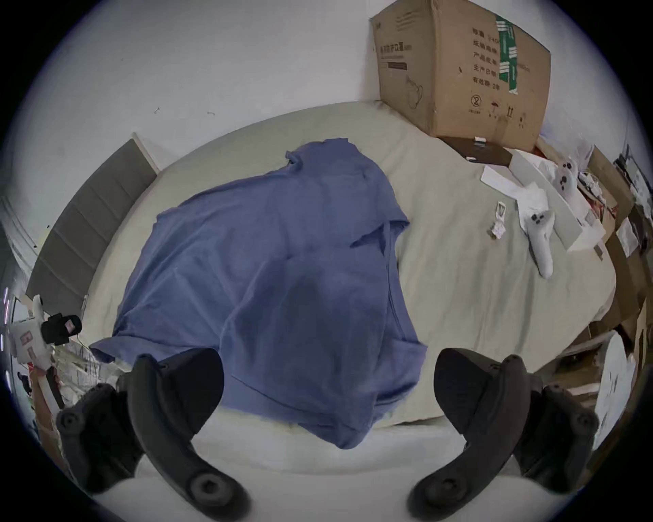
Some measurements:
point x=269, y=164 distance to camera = 45.0 centimetres.
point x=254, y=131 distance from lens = 70.9 centimetres.
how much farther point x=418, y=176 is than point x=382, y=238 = 8.1 centimetres.
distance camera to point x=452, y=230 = 24.9 centimetres.
